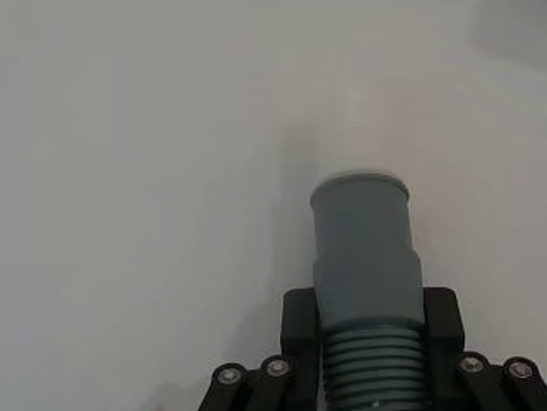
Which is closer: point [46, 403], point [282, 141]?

point [46, 403]

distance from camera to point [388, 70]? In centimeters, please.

20.4 cm

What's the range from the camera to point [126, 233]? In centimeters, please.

18.8 cm

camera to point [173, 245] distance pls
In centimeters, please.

18.6 cm

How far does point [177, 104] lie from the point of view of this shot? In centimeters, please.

20.7 cm

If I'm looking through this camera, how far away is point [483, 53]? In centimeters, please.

20.3 cm

